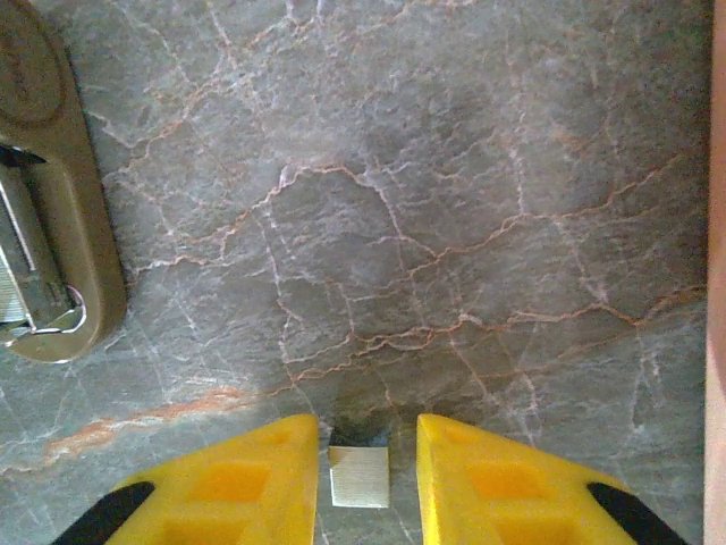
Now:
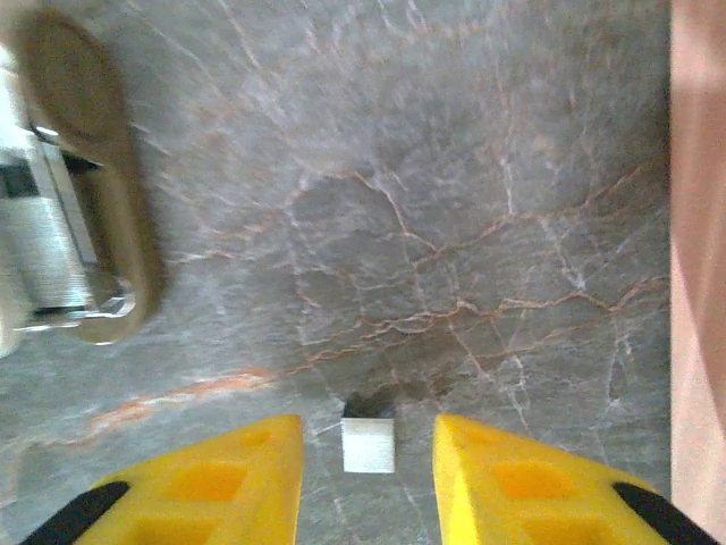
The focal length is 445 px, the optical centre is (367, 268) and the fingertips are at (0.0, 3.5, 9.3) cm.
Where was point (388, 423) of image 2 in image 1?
[381, 450]
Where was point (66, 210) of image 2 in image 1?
[9, 213]
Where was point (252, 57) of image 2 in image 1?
[222, 32]
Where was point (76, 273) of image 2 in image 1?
[21, 283]
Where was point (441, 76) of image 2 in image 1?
[441, 54]
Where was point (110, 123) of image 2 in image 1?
[59, 110]
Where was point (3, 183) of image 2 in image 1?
out of view
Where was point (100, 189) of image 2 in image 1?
[47, 187]
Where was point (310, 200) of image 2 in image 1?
[291, 198]
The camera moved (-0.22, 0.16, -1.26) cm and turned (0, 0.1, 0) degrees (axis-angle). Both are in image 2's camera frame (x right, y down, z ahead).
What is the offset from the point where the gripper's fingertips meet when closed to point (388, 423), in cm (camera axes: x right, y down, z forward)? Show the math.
In image 1: (381, 450)
Lens distortion: small
Corrected for the turn = (381, 450) rotated by (0, -0.1, 0) degrees = (380, 450)
Shift in y = 450 - 423 = 27 px
Pixels from centre = 450 - 268 = 182 px
Depth = (focal length * move down - pixels from centre * move ahead) / shift = (445 * 0.16 - 182 * (-1.26)) / 27 = (71.2 - (-229.32)) / 27 = 300.52 / 27 = 11.1 cm
Right of the camera = (x - centre x) * depth / focal length = (388 - 367) * 11.1 / 445 = 0.5 cm
Down from the camera = (y - centre y) * depth / focal length = (423 - 268) * 11.1 / 445 = 3.9 cm
Offset = (right, down, depth) - fingertips = (0.5, 3.9, 11.1) - (0.0, 3.5, 9.3) = (0.5, 0.4, 1.8) cm
Is that point where the fingertips would close? maybe
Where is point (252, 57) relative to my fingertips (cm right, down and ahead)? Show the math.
In image 1: (222, 32)
Lens distortion: small
Corrected for the turn = (222, 32) rotated by (0, -0.1, 0) degrees = (221, 32)
Shift in x = 221 - 252 = -31 px
Pixels from centre = 221 - 367 = -146 px
Depth = (focal length * move right - pixels from centre * move ahead) / shift = (445 * (-0.22) - (-146) * (-1.26)) / (-31) = (-97.9 - 183.96) / (-31) = -281.86 / (-31) = 9.1 cm
Right of the camera = (x - centre x) * depth / focal length = (252 - 367) * 9.1 / 445 = -2.4 cm
Down from the camera = (y - centre y) * depth / focal length = (57 - 268) * 9.1 / 445 = -4.3 cm
Offset = (right, down, depth) - fingertips = (-2.4, -4.3, 9.1) - (0.0, 3.5, 9.3) = (-2.4, -7.8, -0.2) cm
Is that point where the fingertips would close? no
